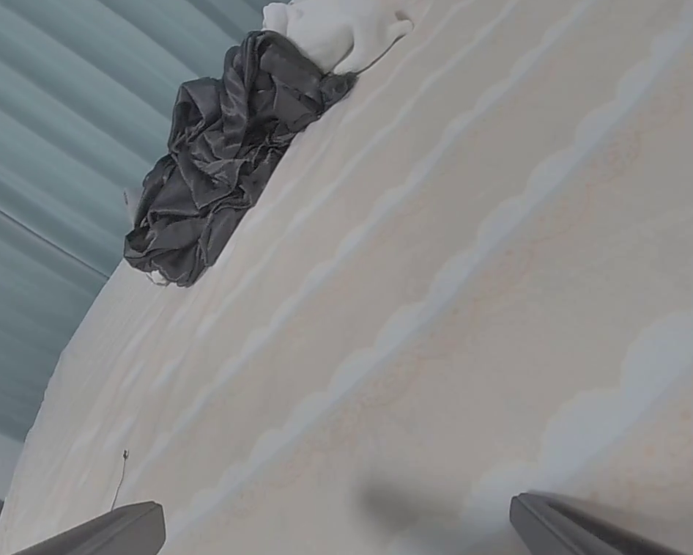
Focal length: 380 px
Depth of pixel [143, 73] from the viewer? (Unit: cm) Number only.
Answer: 130
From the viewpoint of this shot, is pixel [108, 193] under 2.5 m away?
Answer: Yes.
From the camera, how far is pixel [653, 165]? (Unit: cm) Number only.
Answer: 11
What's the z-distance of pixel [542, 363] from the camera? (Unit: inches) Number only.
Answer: 4
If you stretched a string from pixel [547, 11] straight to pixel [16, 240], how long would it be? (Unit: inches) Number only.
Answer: 81
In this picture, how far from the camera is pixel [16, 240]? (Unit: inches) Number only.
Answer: 56
